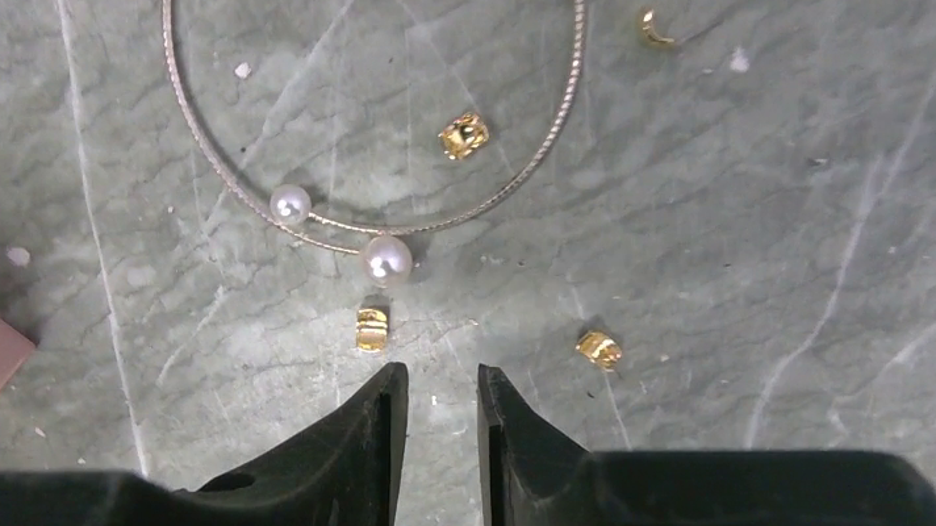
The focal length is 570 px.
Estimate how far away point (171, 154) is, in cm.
16.7
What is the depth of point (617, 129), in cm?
15.8
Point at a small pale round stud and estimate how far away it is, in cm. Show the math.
Location: (385, 255)
Opposite edges: (369, 243), (407, 281)
Size in pixels = √((407 - 369)² + (281 - 243)²) = 54 px
Actual size ≈ 1.5 cm
Depth = focal length × actual size / size in pixels = 570 × 1.5 / 54 = 15.8 cm
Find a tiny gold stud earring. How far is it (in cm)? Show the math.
Location: (463, 137)
Opposite edges: (444, 150), (482, 122)
Size in pixels = √((482 - 444)² + (150 - 122)²) = 47 px
Actual size ≈ 1.3 cm
Depth = focal length × actual size / size in pixels = 570 × 1.3 / 47 = 15.8 cm
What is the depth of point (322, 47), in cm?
15.4
